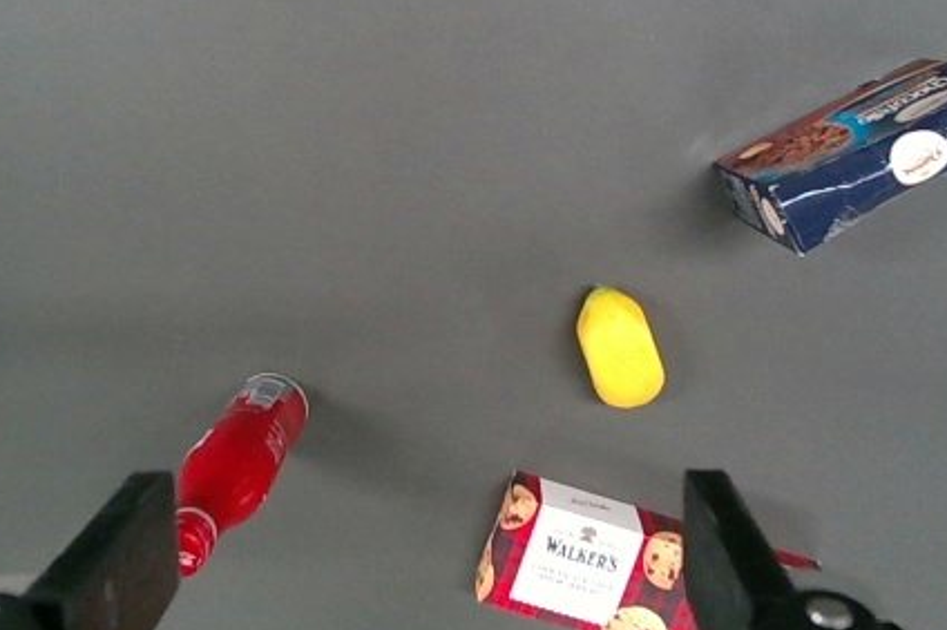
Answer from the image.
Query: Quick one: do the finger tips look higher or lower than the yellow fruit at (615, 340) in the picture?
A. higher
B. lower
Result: B
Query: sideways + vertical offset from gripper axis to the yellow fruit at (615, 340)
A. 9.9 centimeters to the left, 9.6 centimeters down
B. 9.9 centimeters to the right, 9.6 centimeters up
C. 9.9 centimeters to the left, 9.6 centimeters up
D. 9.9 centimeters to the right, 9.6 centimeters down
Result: D
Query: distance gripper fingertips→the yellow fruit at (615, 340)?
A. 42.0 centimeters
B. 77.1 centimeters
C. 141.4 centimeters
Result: A
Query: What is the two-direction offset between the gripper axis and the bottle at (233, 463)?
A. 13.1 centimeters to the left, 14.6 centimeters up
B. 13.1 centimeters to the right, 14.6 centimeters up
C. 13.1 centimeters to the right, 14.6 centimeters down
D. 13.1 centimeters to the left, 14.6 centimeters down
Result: D
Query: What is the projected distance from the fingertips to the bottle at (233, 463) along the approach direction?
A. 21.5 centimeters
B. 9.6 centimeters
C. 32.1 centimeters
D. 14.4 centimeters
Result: C
